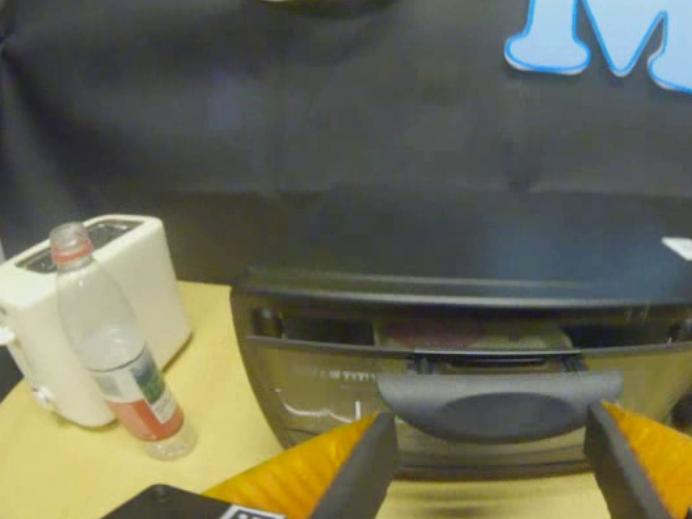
Q: Estimate the distance that separates pixel (211, 247) and pixel (532, 400). [metres] Format: JSON
A: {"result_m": 0.567}
Q: Estimate the distance that separates pixel (676, 88) and pixel (541, 117). [metres] Format: JSON
A: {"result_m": 0.217}
Q: Estimate the distance that separates pixel (320, 244) and pixel (492, 13). [metres] Format: JSON
A: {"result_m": 0.409}
Q: Which one is less deep in the scene, pixel (211, 247) or pixel (676, 88)? Format: JSON
A: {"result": "pixel (676, 88)"}
Q: Looking at this photo, what's the depth of pixel (320, 244) in metres? Format: JSON
A: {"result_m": 0.285}
Q: What's the camera's distance to pixel (532, 400) in metres? Format: JSON
A: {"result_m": 0.139}
Q: What's the depth to pixel (541, 117) in metres? Format: JSON
A: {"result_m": 0.460}
